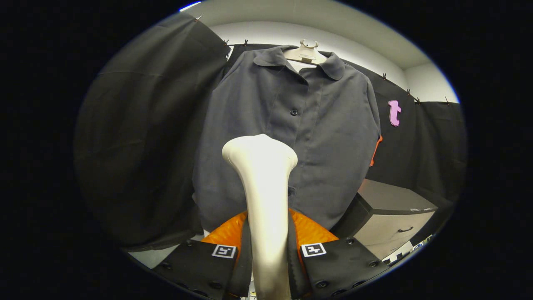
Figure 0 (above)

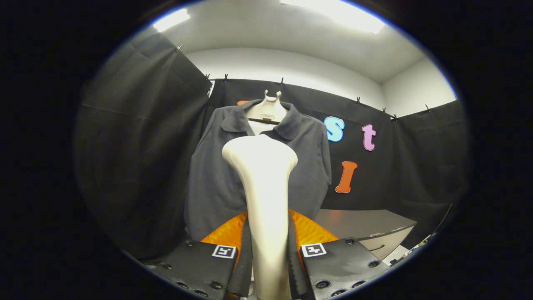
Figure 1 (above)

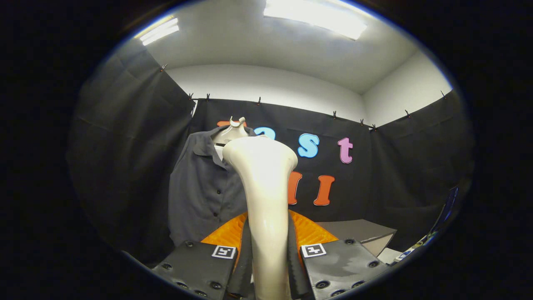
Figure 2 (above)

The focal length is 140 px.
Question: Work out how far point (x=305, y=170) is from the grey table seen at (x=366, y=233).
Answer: About 833 mm.

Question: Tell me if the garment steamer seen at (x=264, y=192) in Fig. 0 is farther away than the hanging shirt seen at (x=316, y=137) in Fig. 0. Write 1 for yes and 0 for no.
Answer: 0

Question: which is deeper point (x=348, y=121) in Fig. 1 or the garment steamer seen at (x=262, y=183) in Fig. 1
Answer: Point (x=348, y=121) in Fig. 1 lies farther out.

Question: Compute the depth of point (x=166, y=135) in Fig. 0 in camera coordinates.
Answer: Approximately 631 mm.

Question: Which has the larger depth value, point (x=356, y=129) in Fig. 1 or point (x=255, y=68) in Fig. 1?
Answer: Point (x=255, y=68) in Fig. 1, it's more distant.

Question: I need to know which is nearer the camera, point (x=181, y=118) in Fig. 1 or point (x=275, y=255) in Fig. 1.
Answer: The nearer one is point (x=275, y=255) in Fig. 1.

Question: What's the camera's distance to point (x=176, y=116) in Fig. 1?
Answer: Point (x=176, y=116) in Fig. 1 sits about 795 mm away.

